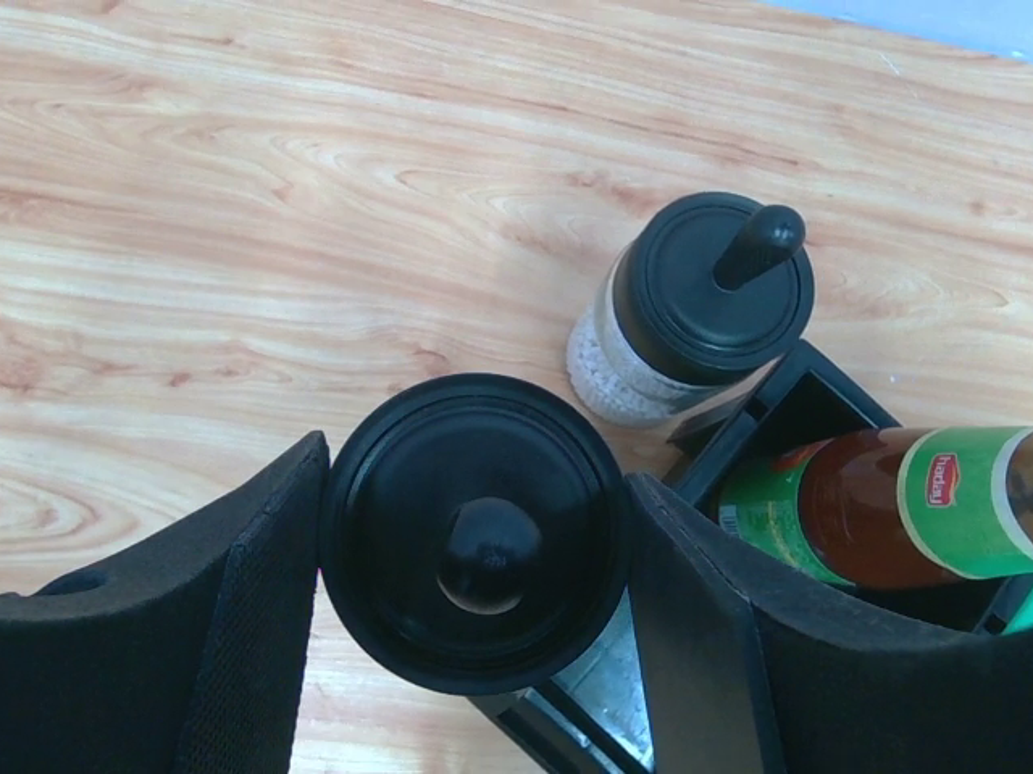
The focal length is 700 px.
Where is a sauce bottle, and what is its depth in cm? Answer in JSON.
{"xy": [891, 508], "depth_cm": 19.6}
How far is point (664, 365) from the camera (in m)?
0.232
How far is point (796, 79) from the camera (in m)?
0.374
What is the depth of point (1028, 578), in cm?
24.6
